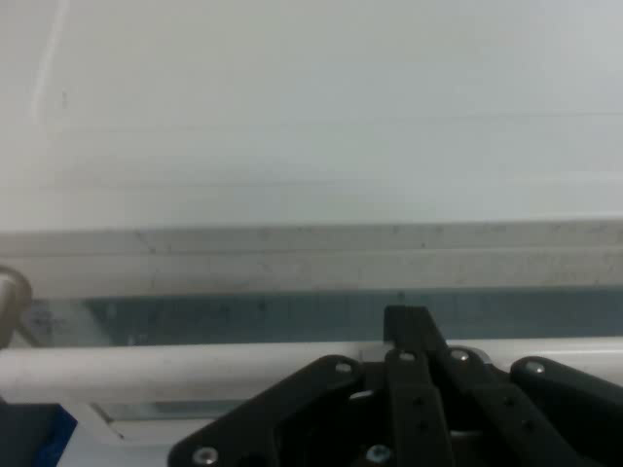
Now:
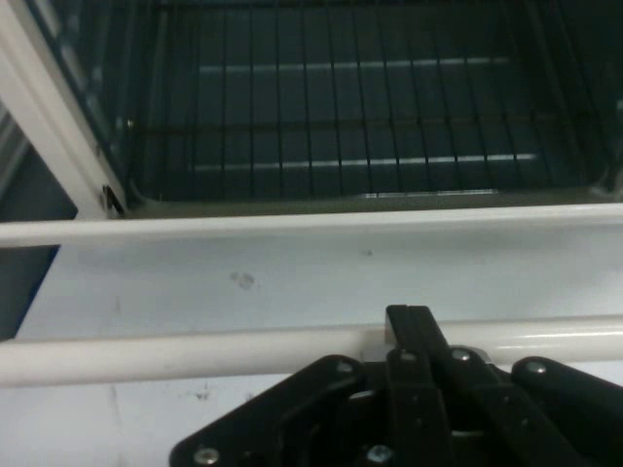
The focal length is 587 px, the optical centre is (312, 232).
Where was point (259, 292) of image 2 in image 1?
out of view
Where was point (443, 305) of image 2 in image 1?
out of view
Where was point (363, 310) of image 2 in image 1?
out of view
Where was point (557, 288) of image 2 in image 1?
out of view
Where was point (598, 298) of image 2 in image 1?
out of view
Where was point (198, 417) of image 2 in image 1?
out of view
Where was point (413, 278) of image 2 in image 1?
out of view
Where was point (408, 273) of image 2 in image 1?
out of view
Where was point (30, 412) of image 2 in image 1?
out of view
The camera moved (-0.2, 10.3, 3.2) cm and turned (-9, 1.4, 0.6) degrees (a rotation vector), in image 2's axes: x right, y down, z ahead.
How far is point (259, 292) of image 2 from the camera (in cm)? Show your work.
Match in image 1: out of view, so can't triangulate
Depth ≈ 42.8 cm
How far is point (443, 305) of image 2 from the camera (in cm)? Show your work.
Match in image 1: out of view, so can't triangulate
Depth ≈ 42.0 cm
